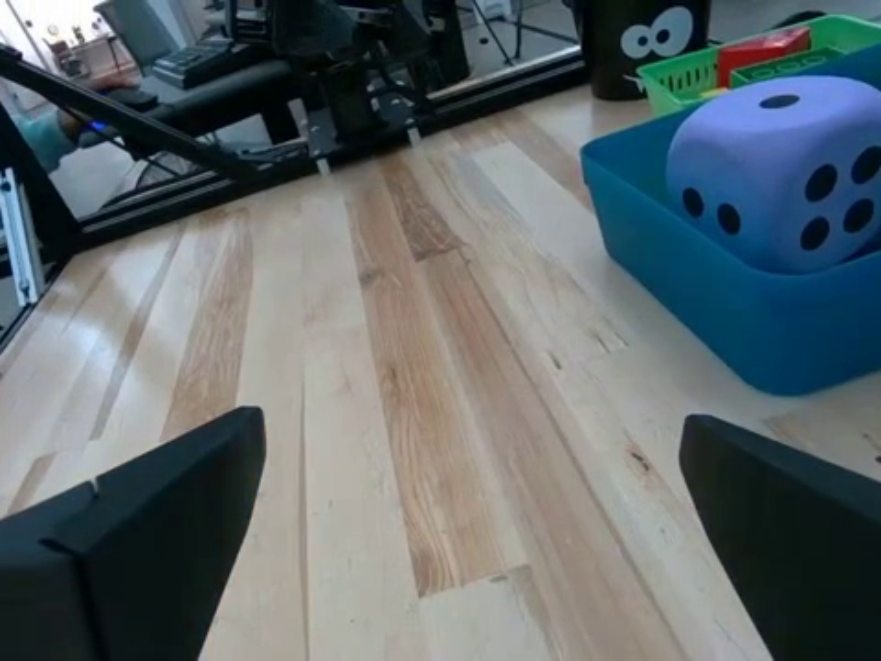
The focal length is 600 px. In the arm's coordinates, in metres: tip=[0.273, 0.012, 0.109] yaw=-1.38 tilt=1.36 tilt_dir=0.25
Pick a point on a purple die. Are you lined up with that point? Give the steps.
Purple die: at (788, 149)
Spot straight below the gripper: below the image
Gap right in the image ≈ 0.149 m
Gap up in the image ≈ 0.183 m
Image right, in the arm's axes = (cos(yaw), sin(yaw)) = (cos(-1.38), sin(-1.38)) = (0.190, -0.982)
Image up, in the arm's axes = (-sin(yaw), cos(yaw)) = (0.982, 0.190)
Move = gap right × image right + gap up × image up = 0.149 × (0.190, -0.982) + 0.183 × (0.982, 0.190) = (0.208, -0.112) m
New position = tip + move = (0.273, 0.012) + (0.208, -0.112) = (0.481, -0.100) m
Length of the move = √(0.208² + (-0.112)²) = 0.236 m
Lined up (within 0.02 m)? 0.236 ≥ 0.02, so no
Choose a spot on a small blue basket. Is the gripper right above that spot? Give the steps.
Small blue basket: at (804, 331)
Spot straight below the gripper: below the image
Gap right in the image ≈ 0.119 m
Gap up in the image ≈ 0.107 m
Image right, in the arm's axes = (cos(yaw), sin(yaw)) = (cos(-1.38), sin(-1.38)) = (0.190, -0.982)
Image up, in the arm's axes = (-sin(yaw), cos(yaw)) = (0.982, 0.190)
Move = gap right × image right + gap up × image up = 0.119 × (0.190, -0.982) + 0.107 × (0.982, 0.190) = (0.128, -0.097) m
New position = tip + move = (0.273, 0.012) + (0.128, -0.097) = (0.401, -0.085) m
Length of the move = √(0.128² + (-0.097)²) = 0.161 m
Lined up (within 0.02 m)? 0.161 ≥ 0.02, so no
